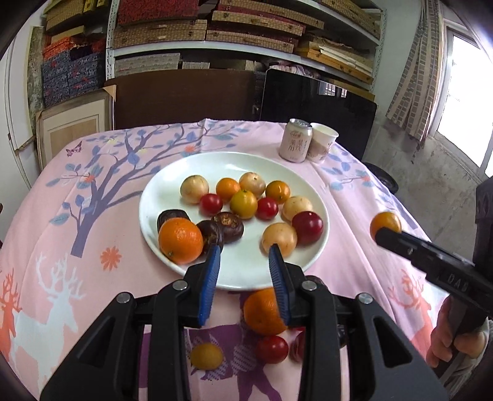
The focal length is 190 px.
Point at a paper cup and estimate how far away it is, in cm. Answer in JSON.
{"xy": [324, 137], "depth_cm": 38.4}
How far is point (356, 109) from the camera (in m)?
1.08
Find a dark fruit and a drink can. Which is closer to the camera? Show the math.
Dark fruit: at (230, 223), depth ≈ 22.1 cm
Drink can: at (296, 137), depth ≈ 37.9 cm
Compare the depths: 22.1 < 37.9
Closer: dark fruit
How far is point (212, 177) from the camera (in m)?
0.31
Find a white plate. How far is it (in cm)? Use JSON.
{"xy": [243, 270], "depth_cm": 20.0}
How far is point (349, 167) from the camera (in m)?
0.43
